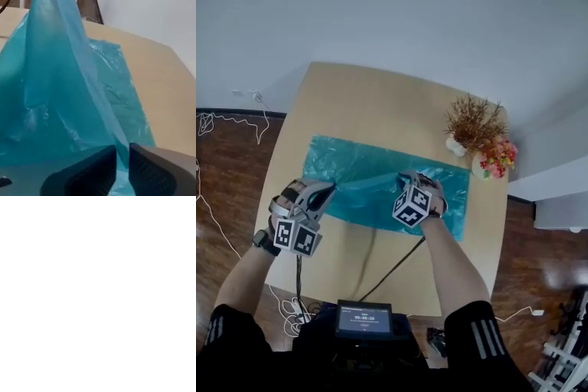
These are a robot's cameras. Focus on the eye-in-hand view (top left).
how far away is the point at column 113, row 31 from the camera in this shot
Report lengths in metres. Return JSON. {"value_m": 0.476}
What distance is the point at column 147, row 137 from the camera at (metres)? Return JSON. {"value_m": 0.234}
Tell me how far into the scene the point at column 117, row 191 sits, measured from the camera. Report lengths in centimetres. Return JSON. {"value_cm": 17.2}
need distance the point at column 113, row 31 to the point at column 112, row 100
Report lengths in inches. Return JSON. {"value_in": 14.1}
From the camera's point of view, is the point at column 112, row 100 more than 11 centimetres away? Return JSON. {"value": true}
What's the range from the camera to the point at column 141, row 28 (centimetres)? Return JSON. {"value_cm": 96.8}
